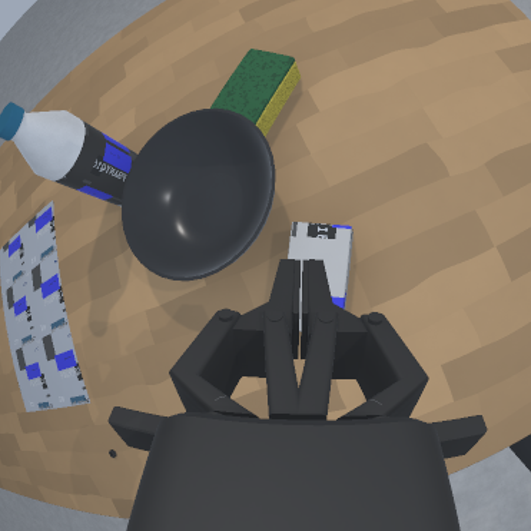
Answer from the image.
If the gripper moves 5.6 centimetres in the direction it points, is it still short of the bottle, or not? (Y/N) Y
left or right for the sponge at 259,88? Left
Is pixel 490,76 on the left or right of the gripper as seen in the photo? Right
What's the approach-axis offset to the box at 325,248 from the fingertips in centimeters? 10.6 centimetres
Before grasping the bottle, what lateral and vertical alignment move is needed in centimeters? 19.9 centimetres to the left, then 4.4 centimetres up
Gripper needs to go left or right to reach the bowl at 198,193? Left
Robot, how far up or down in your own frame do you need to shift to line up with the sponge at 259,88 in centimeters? 7.4 centimetres up
